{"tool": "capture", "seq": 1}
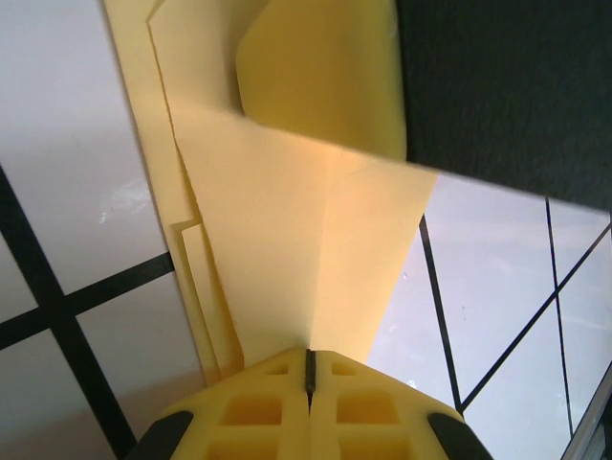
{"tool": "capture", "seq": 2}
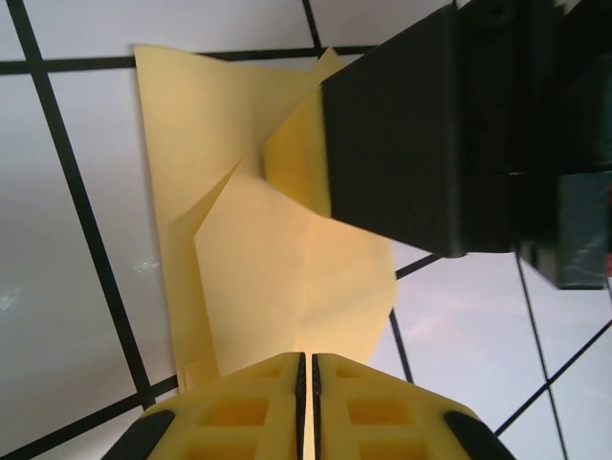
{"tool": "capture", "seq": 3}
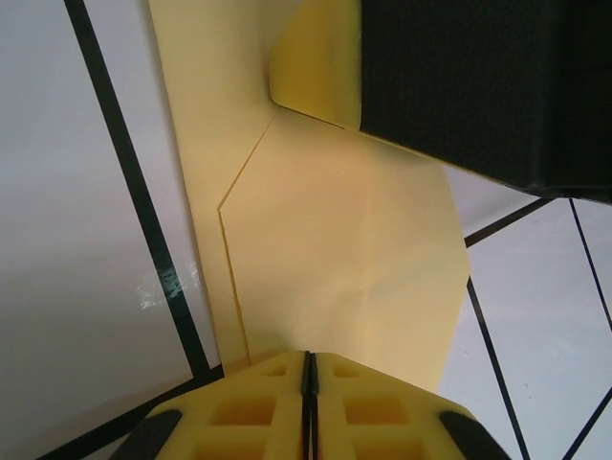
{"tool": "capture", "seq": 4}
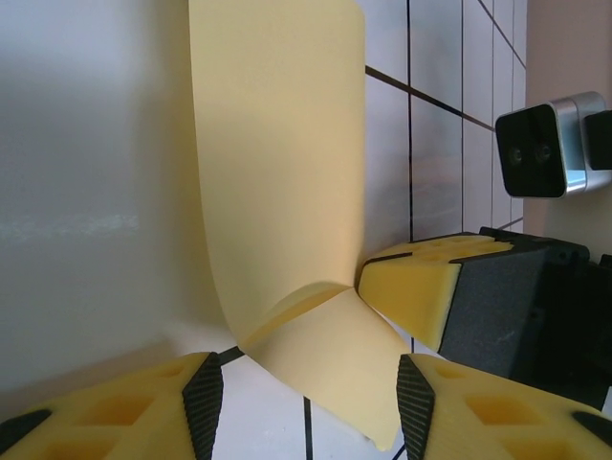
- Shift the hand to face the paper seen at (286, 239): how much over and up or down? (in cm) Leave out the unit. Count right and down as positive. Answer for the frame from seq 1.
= (-0.5, -3.1)
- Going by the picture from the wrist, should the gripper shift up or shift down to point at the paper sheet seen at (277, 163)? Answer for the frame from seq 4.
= up
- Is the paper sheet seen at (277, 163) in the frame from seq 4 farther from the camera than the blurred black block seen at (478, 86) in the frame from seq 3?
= yes
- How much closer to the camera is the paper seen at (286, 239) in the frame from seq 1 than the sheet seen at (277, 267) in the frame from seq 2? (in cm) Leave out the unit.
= 4.9
